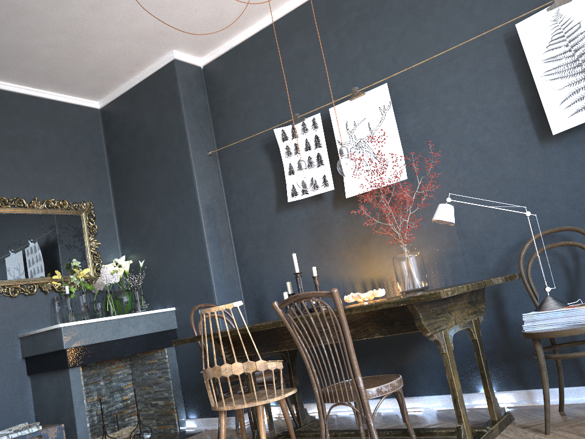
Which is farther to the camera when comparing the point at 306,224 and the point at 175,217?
the point at 175,217

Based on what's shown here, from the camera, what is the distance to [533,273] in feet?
9.91

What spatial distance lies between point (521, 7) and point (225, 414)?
8.95ft

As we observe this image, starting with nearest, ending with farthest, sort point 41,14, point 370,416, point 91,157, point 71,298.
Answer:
point 370,416 < point 41,14 < point 71,298 < point 91,157

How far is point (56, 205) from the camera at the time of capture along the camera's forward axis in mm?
4441

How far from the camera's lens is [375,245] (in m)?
3.62

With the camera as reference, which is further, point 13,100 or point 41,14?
point 13,100

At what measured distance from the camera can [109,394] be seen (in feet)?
14.3

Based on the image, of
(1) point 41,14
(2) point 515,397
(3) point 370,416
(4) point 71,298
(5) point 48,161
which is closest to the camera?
(3) point 370,416

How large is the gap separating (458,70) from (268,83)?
59.6 inches

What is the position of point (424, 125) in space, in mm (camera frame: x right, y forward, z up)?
(831, 3430, 591)

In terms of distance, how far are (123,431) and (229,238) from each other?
1.68 meters

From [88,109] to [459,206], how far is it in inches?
137

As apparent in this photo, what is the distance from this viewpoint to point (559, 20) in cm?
288

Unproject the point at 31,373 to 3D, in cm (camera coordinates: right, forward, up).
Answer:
(-191, 389, -113)

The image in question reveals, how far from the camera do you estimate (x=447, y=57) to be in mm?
3345

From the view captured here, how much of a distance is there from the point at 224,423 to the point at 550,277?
6.24ft

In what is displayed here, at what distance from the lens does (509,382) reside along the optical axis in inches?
121

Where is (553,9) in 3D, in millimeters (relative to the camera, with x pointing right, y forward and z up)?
(1380, 2902, 1111)

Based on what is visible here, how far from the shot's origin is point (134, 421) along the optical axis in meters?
4.47

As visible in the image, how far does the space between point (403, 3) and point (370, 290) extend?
188cm

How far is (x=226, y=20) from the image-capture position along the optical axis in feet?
13.6

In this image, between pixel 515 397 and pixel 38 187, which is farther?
pixel 38 187
